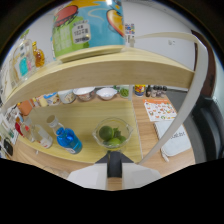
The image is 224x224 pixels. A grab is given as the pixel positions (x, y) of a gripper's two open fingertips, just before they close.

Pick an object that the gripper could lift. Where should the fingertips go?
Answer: [[53, 147], [68, 117]]

